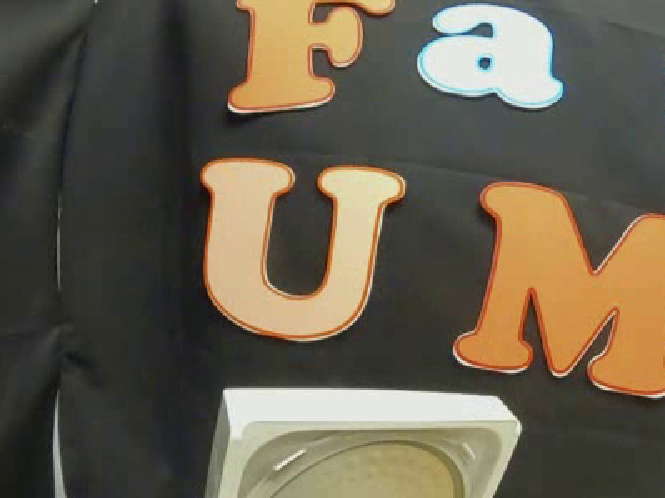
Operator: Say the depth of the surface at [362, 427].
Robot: roughly 29.0 centimeters
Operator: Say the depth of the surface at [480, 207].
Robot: roughly 74.9 centimeters
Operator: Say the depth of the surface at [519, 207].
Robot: roughly 73.6 centimeters
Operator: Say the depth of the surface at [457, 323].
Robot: roughly 73.5 centimeters
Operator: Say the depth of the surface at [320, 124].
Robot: roughly 80.6 centimeters
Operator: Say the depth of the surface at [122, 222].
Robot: roughly 84.8 centimeters
